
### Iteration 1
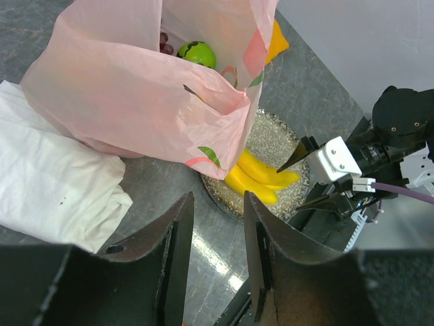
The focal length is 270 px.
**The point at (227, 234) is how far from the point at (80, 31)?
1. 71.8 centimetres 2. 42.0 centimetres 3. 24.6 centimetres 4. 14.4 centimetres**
2. 42.0 centimetres

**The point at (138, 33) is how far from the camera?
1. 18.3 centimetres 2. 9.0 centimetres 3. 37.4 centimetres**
3. 37.4 centimetres

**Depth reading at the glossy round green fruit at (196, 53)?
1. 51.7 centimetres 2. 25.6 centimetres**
1. 51.7 centimetres


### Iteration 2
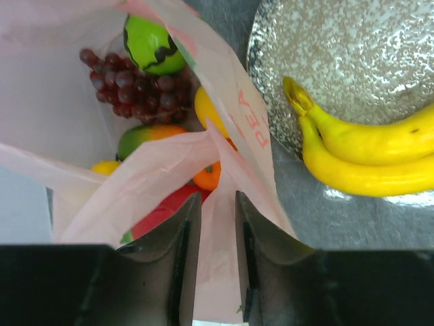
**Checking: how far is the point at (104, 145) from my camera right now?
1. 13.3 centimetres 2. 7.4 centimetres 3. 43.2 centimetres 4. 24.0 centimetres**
3. 43.2 centimetres

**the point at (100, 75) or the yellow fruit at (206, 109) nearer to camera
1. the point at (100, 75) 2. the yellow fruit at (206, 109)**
2. the yellow fruit at (206, 109)


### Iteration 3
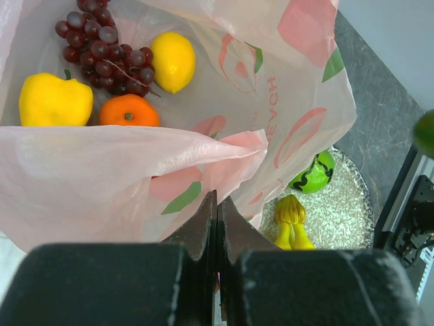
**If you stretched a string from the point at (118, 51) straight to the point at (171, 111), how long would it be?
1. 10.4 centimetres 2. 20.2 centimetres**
1. 10.4 centimetres

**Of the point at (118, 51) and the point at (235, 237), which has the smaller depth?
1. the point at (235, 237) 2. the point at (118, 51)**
1. the point at (235, 237)

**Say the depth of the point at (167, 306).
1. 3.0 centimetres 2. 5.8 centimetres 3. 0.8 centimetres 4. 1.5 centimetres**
1. 3.0 centimetres

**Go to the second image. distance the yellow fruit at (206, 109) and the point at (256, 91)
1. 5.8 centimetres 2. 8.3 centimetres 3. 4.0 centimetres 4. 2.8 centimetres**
1. 5.8 centimetres


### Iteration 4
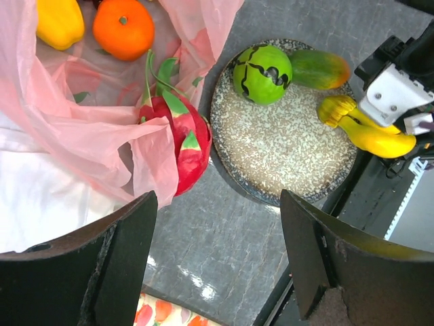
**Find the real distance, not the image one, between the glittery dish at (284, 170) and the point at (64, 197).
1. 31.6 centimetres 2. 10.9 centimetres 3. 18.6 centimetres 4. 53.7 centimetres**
1. 31.6 centimetres

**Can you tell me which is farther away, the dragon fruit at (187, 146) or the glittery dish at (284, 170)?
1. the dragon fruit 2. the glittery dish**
2. the glittery dish

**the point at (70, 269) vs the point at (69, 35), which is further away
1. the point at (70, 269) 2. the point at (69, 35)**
2. the point at (69, 35)

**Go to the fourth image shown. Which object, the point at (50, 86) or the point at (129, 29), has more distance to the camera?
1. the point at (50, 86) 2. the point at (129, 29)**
2. the point at (129, 29)

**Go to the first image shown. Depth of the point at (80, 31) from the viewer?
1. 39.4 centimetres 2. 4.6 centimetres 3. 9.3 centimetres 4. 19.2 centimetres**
1. 39.4 centimetres


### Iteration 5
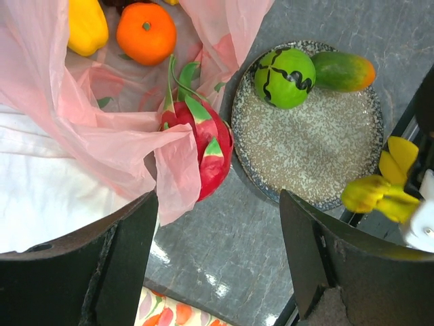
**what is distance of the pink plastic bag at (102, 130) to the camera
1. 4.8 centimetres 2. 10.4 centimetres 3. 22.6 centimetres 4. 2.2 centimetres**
3. 22.6 centimetres


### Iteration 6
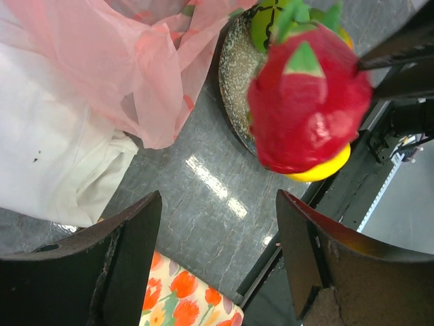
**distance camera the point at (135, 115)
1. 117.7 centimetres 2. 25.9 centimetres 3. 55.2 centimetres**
2. 25.9 centimetres

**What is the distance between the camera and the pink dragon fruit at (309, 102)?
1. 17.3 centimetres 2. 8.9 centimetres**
1. 17.3 centimetres

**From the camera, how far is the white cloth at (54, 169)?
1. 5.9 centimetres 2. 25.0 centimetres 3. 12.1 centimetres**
2. 25.0 centimetres

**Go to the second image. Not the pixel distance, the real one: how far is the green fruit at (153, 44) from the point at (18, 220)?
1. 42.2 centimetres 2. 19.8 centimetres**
1. 42.2 centimetres

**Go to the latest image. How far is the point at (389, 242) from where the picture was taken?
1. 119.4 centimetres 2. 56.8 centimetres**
2. 56.8 centimetres

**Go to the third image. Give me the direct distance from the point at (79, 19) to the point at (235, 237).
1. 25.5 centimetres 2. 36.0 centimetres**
2. 36.0 centimetres

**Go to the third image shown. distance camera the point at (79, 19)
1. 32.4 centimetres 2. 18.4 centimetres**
1. 32.4 centimetres

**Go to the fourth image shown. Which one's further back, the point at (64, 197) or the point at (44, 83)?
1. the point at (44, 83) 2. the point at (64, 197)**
2. the point at (64, 197)

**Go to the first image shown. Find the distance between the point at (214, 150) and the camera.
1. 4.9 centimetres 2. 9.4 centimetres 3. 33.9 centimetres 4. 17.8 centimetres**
3. 33.9 centimetres

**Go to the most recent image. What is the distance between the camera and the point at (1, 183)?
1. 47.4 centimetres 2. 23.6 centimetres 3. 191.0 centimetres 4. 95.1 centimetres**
2. 23.6 centimetres

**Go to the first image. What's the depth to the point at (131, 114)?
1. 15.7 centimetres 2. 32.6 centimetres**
2. 32.6 centimetres

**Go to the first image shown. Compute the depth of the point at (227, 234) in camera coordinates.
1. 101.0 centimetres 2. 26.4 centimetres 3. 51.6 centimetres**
3. 51.6 centimetres

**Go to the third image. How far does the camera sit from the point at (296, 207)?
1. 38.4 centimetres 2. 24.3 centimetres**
1. 38.4 centimetres

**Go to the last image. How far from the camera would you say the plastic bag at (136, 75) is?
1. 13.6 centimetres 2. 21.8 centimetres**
2. 21.8 centimetres

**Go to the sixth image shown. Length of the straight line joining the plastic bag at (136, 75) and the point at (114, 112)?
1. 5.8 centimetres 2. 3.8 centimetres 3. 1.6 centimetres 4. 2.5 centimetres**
1. 5.8 centimetres

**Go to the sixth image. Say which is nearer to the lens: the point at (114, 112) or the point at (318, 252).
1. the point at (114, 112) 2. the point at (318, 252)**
2. the point at (318, 252)

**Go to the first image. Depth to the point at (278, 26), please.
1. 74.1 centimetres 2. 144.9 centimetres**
1. 74.1 centimetres

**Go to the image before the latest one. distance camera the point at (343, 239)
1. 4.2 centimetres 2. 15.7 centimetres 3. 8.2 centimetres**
3. 8.2 centimetres

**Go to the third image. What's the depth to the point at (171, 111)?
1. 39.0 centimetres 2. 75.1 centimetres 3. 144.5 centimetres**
1. 39.0 centimetres

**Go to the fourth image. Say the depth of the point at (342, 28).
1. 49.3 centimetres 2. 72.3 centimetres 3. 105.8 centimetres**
1. 49.3 centimetres

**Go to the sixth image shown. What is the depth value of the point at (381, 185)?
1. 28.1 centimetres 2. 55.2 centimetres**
2. 55.2 centimetres

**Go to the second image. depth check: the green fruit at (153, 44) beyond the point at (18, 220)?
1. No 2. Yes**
1. No

